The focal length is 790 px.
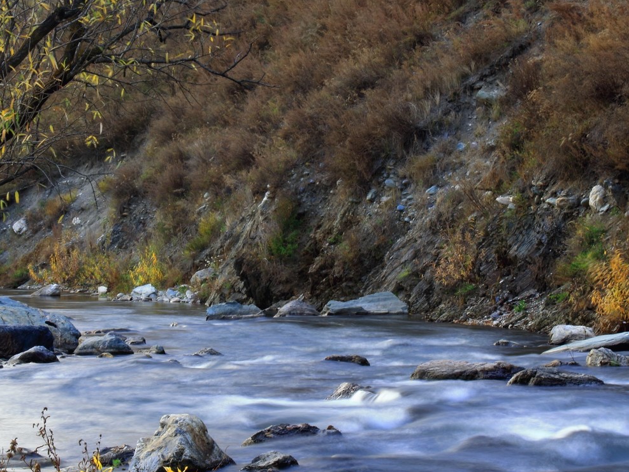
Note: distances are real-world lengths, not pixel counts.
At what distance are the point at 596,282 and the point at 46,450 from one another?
20.7 feet

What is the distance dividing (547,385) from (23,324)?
20.3 ft

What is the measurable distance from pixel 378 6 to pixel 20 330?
1109 cm

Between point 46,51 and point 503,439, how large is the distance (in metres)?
3.83

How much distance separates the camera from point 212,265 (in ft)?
49.2

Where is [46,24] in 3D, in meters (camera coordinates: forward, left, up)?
(5.05, 1.79, 1.41)

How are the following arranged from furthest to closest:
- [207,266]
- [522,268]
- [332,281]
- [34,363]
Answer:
[207,266] → [332,281] → [522,268] → [34,363]

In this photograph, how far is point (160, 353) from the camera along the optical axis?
903 cm

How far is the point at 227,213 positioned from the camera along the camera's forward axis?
15544 mm

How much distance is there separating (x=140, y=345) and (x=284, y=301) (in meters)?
3.51

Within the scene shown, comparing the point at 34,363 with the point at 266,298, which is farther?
the point at 266,298

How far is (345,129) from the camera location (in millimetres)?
14040

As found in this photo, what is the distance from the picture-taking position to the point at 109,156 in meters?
5.26

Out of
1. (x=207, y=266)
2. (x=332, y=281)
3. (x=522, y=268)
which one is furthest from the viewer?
(x=207, y=266)

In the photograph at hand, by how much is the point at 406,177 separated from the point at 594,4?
12.7ft

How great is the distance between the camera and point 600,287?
9006 millimetres

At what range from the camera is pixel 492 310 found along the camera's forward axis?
10237 millimetres

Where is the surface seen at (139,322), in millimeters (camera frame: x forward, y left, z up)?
(12167, 2739, -1353)

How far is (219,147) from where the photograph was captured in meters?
17.2

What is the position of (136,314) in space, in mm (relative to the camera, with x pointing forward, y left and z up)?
(13284, 3047, -1337)

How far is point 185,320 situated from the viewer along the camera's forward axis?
12.2 meters
